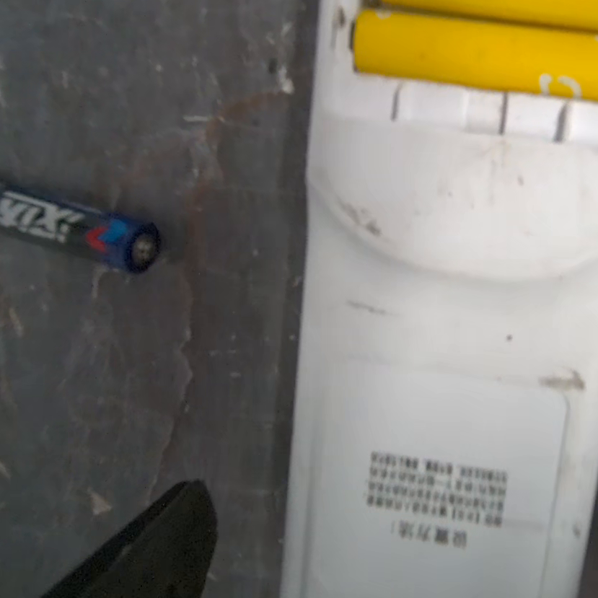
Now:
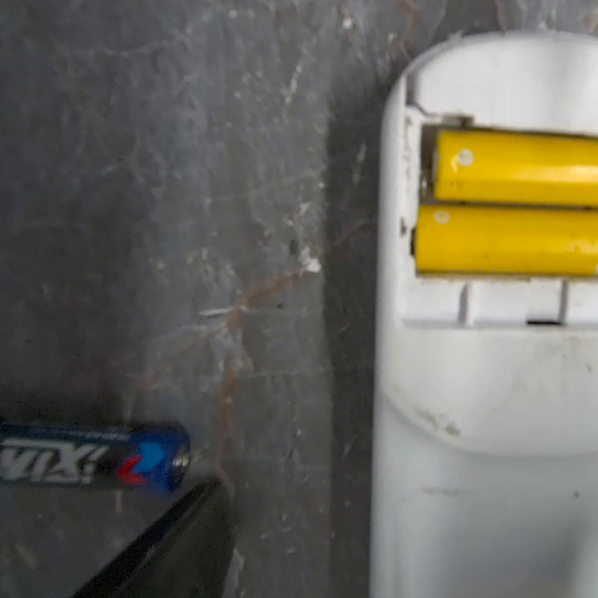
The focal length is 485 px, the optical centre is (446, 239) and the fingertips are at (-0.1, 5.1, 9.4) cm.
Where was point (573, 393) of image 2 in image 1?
[501, 206]
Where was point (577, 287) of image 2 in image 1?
[517, 99]
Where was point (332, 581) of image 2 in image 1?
[269, 418]
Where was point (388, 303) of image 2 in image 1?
[321, 92]
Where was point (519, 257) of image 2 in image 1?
[457, 59]
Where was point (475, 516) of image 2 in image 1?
[400, 341]
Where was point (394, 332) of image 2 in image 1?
[322, 117]
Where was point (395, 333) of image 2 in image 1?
[323, 118]
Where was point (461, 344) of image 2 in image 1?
[385, 135]
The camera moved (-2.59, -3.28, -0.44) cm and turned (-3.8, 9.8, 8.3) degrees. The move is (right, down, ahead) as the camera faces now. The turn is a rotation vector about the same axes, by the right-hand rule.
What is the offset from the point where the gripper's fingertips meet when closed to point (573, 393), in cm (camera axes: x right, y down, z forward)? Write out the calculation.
In image 1: (501, 206)
Lens distortion: small
Corrected for the turn = (501, 206) rotated by (3.8, -9.8, -8.3) degrees = (410, 172)
Parallax in y = 172 - 393 = -221 px
Pixels from centre = 172 - 239 = -67 px
Depth = (focal length * move down - pixels from centre * move ahead) / parallax = (485 * (-3.28) - (-67) * (-0.44)) / (-221) = (-1590.8 - 29.48) / (-221) = -1620.28 / (-221) = 7.3 cm
Right of the camera = (x - centre x) * depth / focal length = (573 - 446) * 7.3 / 485 = 1.9 cm
Down from the camera = (y - centre y) * depth / focal length = (393 - 239) * 7.3 / 485 = 2.3 cm
Offset = (right, down, depth) - fingertips = (1.9, 2.3, 7.3) - (-0.1, 5.1, 9.4) = (2.0, -2.8, -2.1) cm
Between the fingers? no
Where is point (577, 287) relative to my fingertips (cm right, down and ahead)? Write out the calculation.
In image 1: (517, 99)
Lens distortion: small
Corrected for the turn = (517, 99) rotated by (3.8, -9.8, -8.3) degrees = (411, 62)
Parallax in y = 62 - 287 = -225 px
Pixels from centre = 62 - 239 = -177 px
Depth = (focal length * move down - pixels from centre * move ahead) / parallax = (485 * (-3.28) - (-177) * (-0.44)) / (-225) = (-1590.8 - 77.88) / (-225) = -1668.68 / (-225) = 7.4 cm
Right of the camera = (x - centre x) * depth / focal length = (577 - 446) * 7.4 / 485 = 2.0 cm
Down from the camera = (y - centre y) * depth / focal length = (287 - 239) * 7.4 / 485 = 0.7 cm
Offset = (right, down, depth) - fingertips = (2.0, 0.7, 7.4) - (-0.1, 5.1, 9.4) = (2.1, -4.4, -2.0) cm
Between the fingers? no
